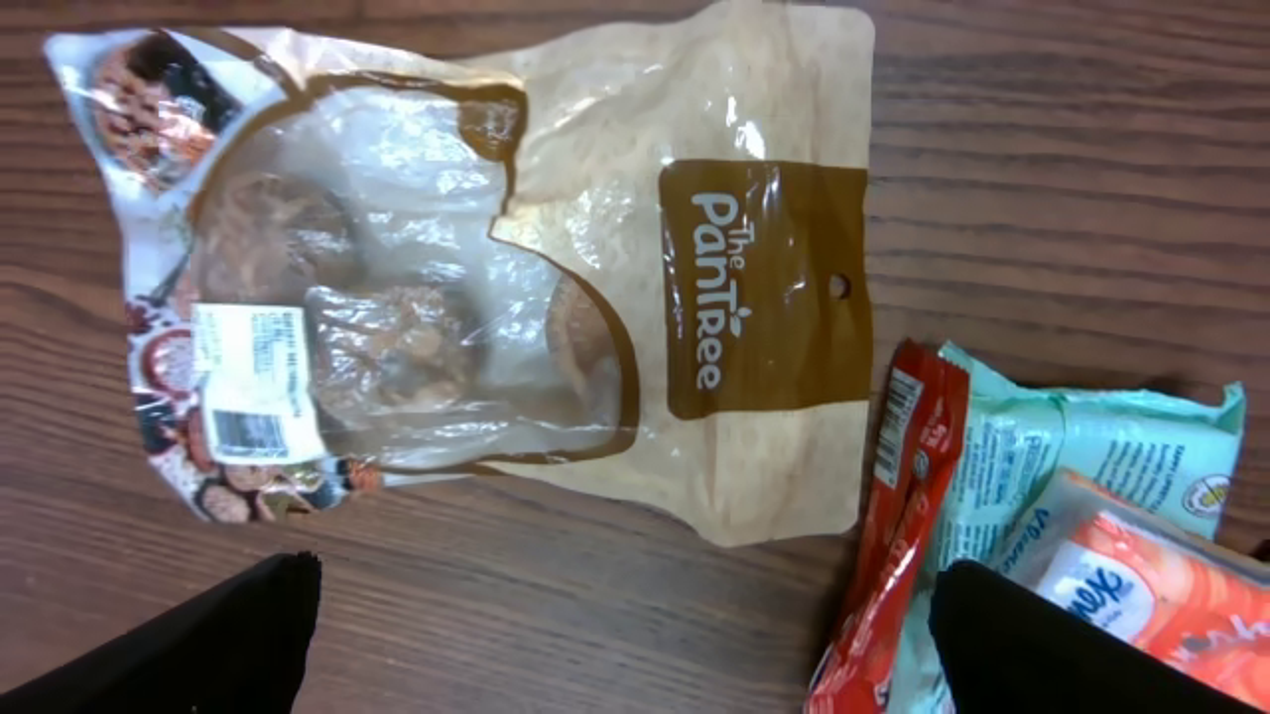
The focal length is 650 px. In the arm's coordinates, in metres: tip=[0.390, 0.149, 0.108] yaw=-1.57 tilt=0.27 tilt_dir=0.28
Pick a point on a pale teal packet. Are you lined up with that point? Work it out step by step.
Pale teal packet: pixel (1143, 439)
Spot straight below the gripper: (653, 428)
Offset right in the picture ≈ 0.124 m
Offset up in the picture ≈ 0.003 m
Picture right, in the arm's axes = (cos(yaw), sin(yaw)) = (cos(-1.57), sin(-1.57)) = (0.001, -1.000)
Picture up, in the arm's axes = (-sin(yaw), cos(yaw)) = (1.000, 0.001)
Move = offset right × picture right + offset up × picture up = 0.124 × (0.001, -1.000) + 0.003 × (1.000, 0.001) = (0.003, -0.124) m
Goal = tip + move = (0.390, 0.149) + (0.003, -0.124) = (0.393, 0.025) m
Length of the move = √(0.003² + (-0.124)²) = 0.124 m
Lined up (within 0.02 m)? 0.124 ≥ 0.02, so no
